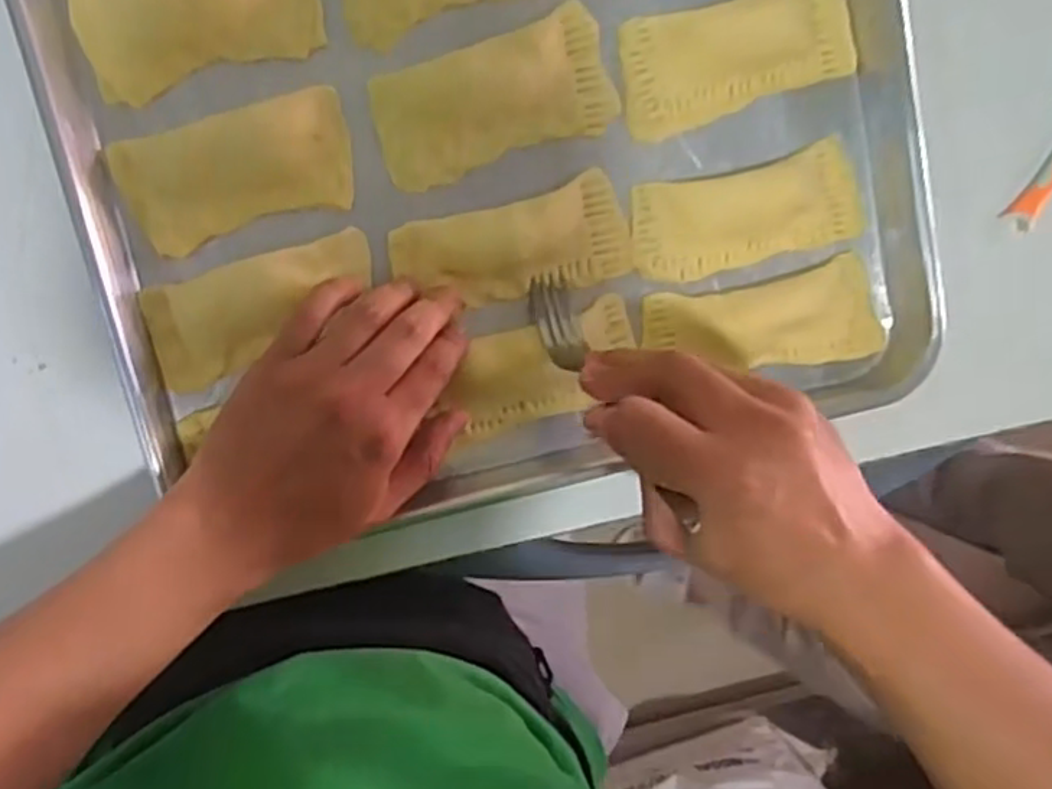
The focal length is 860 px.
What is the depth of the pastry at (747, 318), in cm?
44.6
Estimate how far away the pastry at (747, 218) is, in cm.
44.5
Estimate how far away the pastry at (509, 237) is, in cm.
43.1
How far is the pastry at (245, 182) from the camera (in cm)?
41.0
